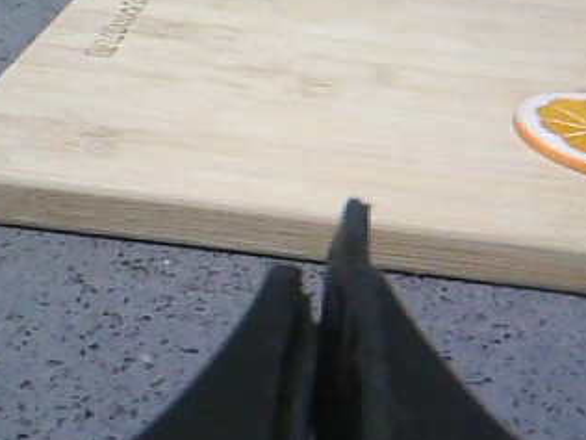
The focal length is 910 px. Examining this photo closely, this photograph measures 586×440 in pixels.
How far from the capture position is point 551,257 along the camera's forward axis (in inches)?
9.90

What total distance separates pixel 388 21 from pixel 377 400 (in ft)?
1.033

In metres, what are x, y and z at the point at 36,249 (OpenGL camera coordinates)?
(-0.070, -0.008, -0.255)

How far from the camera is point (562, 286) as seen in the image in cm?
25.6

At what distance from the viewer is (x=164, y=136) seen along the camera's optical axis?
281 millimetres

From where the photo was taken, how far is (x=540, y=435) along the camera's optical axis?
0.692ft

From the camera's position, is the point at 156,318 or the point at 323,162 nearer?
the point at 156,318

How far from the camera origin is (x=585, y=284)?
0.835 feet

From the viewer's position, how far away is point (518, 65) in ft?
1.160

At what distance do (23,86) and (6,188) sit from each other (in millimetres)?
58

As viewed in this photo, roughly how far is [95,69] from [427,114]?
0.117m

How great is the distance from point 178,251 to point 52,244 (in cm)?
3.5

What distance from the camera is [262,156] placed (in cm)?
27.6

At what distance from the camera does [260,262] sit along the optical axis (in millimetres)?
257

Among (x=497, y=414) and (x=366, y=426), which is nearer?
(x=366, y=426)

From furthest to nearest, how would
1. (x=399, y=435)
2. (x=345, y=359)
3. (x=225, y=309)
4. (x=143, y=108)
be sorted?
(x=143, y=108), (x=225, y=309), (x=345, y=359), (x=399, y=435)

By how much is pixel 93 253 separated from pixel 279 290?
0.490 ft

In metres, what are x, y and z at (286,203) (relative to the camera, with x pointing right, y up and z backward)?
(-0.002, 0.005, -0.256)

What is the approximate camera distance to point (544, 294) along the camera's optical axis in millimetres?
256

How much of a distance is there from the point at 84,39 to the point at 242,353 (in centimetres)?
26.4

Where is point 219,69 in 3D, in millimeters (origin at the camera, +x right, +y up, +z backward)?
(-27, 54, -326)

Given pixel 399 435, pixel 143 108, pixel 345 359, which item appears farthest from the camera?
pixel 143 108

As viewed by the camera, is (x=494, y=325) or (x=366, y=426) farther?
(x=494, y=325)
